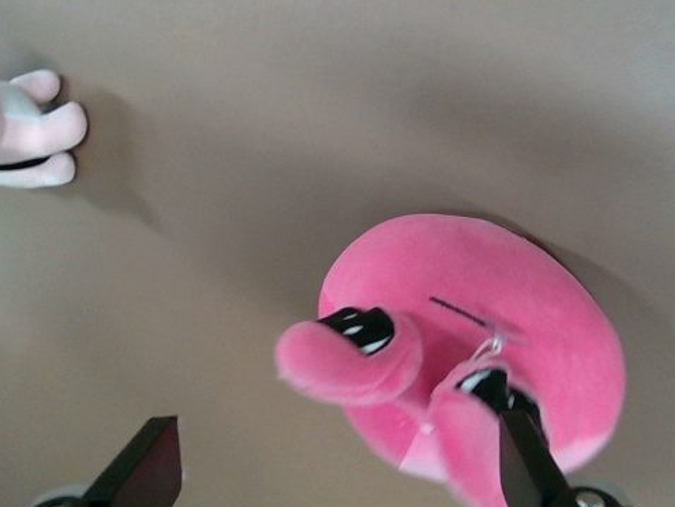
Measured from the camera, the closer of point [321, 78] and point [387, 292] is point [387, 292].
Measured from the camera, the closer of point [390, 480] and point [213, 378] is point [390, 480].
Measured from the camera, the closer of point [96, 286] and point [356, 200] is point [356, 200].
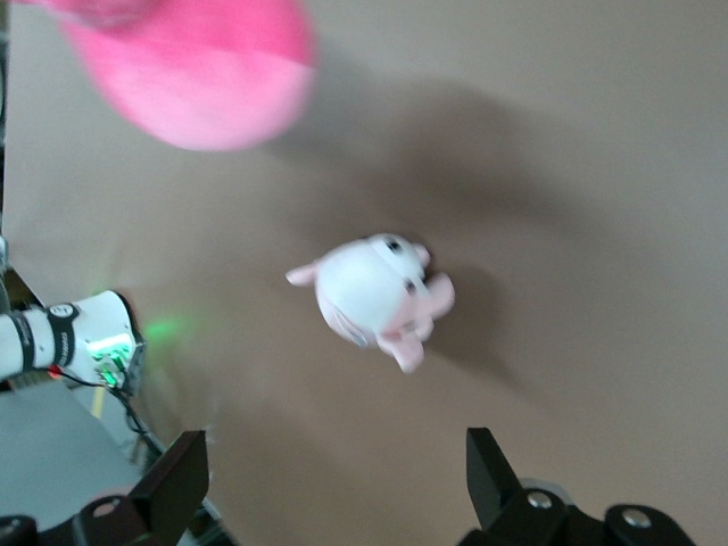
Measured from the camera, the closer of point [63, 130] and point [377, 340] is point [377, 340].
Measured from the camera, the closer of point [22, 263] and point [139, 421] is point [139, 421].
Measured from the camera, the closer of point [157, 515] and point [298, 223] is point [157, 515].
